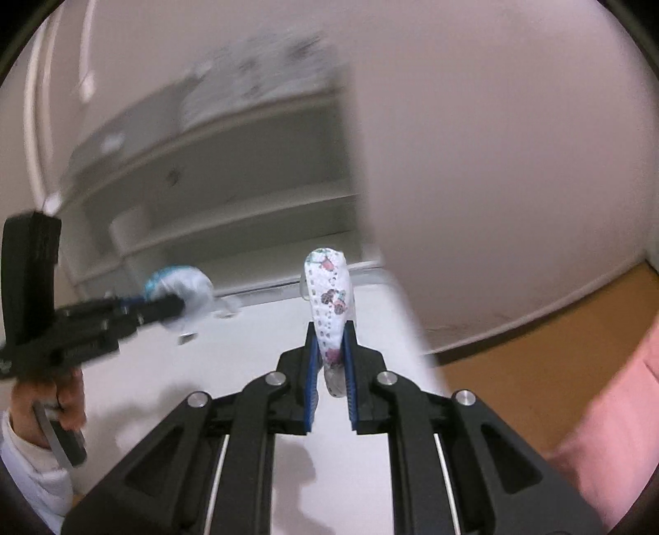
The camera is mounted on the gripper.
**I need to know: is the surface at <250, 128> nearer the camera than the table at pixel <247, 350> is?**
No

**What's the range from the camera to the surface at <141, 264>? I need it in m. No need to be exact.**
About 0.48 m

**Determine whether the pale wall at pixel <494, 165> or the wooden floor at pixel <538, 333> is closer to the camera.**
The pale wall

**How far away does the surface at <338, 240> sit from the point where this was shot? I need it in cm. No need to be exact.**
About 55 cm

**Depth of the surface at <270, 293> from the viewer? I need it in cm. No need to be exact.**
About 42 cm

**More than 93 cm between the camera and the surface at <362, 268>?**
No

